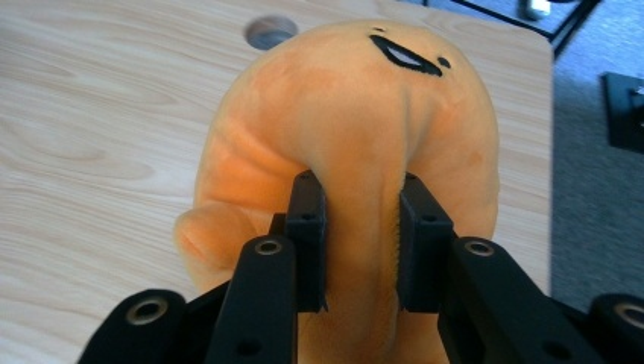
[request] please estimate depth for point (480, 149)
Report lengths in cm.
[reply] 11.3 centimetres
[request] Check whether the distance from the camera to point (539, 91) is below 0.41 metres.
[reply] yes
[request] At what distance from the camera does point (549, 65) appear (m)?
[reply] 0.291 metres
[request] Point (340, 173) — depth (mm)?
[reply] 91 millimetres
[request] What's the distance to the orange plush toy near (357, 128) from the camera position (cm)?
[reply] 8.9 centimetres
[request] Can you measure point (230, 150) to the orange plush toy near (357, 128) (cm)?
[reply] 5.0 centimetres
